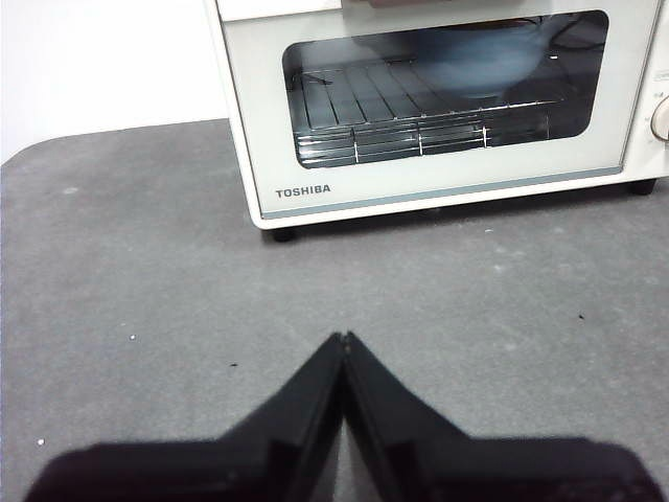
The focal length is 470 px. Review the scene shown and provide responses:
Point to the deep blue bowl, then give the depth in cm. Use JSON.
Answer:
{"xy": [475, 59], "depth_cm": 32.5}

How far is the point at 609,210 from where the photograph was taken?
39.8cm

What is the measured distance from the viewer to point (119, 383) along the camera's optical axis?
0.920 ft

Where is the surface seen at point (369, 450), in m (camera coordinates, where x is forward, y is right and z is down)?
(0.085, 0.005, 0.036)

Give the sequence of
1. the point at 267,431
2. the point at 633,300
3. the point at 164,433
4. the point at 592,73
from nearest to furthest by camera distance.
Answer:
the point at 267,431 → the point at 164,433 → the point at 633,300 → the point at 592,73

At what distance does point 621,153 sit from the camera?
37.2 centimetres

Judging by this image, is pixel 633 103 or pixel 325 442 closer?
pixel 325 442

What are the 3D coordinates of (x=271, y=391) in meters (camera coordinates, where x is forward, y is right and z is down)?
(0.266, -0.040, 0.078)

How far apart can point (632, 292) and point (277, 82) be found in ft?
0.888

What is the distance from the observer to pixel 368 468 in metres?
0.088

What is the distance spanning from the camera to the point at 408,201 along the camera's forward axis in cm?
37.3

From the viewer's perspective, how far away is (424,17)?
306 mm

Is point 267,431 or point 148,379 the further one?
point 148,379

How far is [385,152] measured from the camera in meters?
0.354

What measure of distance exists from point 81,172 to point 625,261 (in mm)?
575

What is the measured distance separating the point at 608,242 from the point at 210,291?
0.300 metres

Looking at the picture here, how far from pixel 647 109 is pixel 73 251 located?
47.4 cm

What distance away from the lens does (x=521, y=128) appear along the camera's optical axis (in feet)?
1.164
